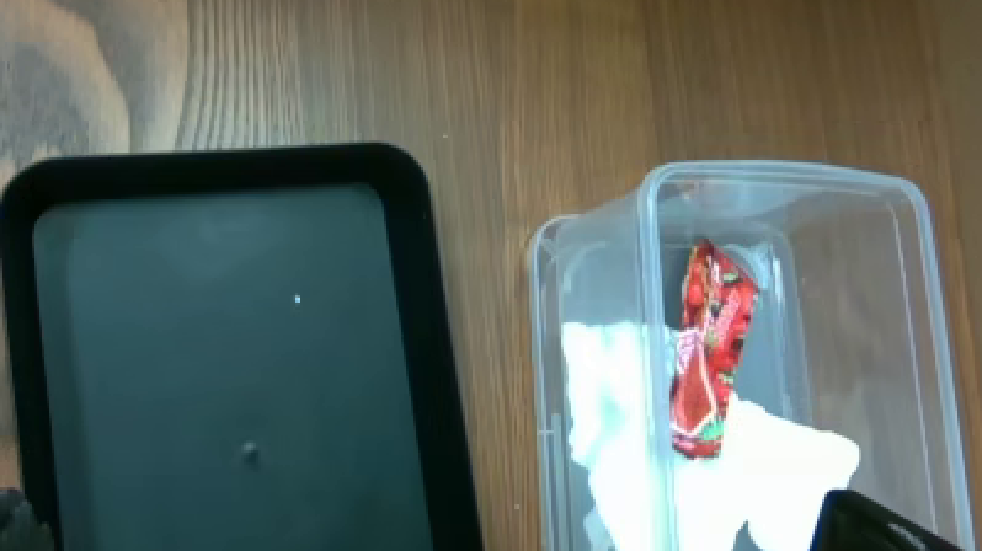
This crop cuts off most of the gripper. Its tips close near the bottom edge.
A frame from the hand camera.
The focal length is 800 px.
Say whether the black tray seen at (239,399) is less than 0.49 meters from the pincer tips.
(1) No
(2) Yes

2

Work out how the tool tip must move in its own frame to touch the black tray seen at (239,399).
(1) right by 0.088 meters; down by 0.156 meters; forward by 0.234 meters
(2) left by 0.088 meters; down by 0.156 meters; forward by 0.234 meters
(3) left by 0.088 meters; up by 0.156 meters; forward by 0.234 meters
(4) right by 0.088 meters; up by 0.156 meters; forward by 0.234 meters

2

